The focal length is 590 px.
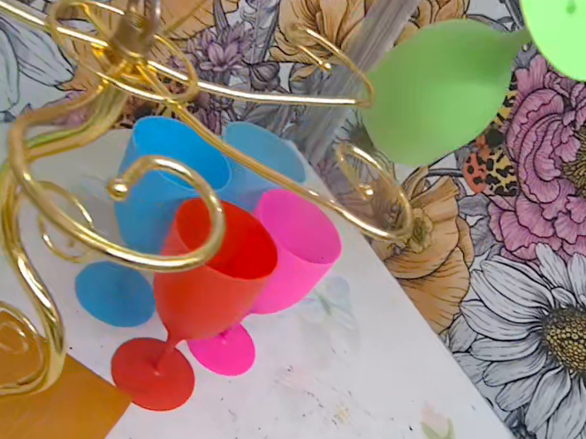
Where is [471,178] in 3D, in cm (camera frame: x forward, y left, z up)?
(86.4, -26.4, 5.2)

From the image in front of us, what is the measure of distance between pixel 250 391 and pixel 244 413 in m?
0.028

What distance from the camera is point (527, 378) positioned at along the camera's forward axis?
81.1cm

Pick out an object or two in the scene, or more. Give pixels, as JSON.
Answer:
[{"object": "wine glass rack", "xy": [123, 49]}]

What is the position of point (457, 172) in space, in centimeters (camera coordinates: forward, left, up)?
(88.0, -24.7, 6.1)

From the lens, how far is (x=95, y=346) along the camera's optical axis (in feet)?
1.786

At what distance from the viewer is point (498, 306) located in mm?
841

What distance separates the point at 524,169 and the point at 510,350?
244mm

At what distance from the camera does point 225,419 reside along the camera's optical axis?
1.810 feet

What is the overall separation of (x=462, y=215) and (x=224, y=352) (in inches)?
17.40

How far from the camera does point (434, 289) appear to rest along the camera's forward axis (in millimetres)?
914

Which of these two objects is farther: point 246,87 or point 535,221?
point 246,87

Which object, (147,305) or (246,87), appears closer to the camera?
(147,305)

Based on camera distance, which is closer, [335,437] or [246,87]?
[335,437]

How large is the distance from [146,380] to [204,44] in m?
0.423

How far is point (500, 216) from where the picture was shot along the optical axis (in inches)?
32.86

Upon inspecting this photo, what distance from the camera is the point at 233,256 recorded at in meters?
0.503

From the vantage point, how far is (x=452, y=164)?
88.5 centimetres
